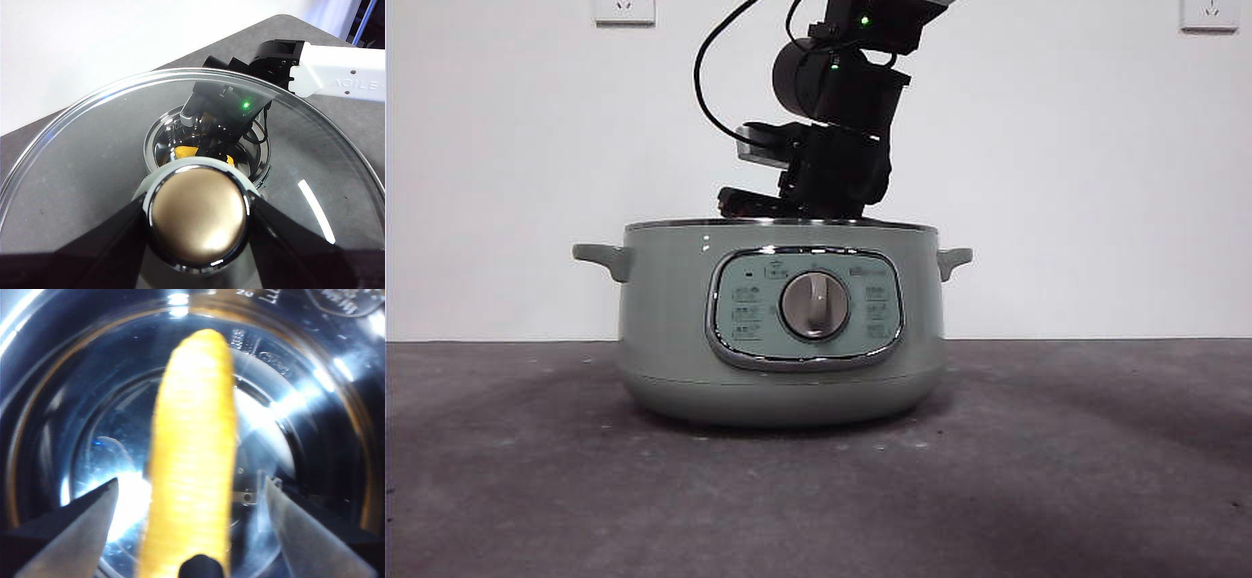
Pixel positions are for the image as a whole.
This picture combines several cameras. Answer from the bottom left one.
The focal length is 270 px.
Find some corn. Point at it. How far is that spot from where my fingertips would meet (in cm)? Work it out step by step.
Where the fingertips would meet: pixel (197, 484), depth ≈ 13.4 cm
Corn: pixel (193, 463), depth ≈ 9.8 cm
Ahead = object depth − fingertip depth = 9.8 − 13.4 = -3.6 cm
Right of the fingertips ≈ -0.1 cm
Down from the fingertips ≈ -1.5 cm
Straight-line distance = √(ahead² + right² + down²) = √((-3.6)² + (-0.1)² + (-1.5)²) = 3.9 cm
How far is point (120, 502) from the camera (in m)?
0.163
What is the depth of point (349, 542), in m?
0.060
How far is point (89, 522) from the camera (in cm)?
7.6
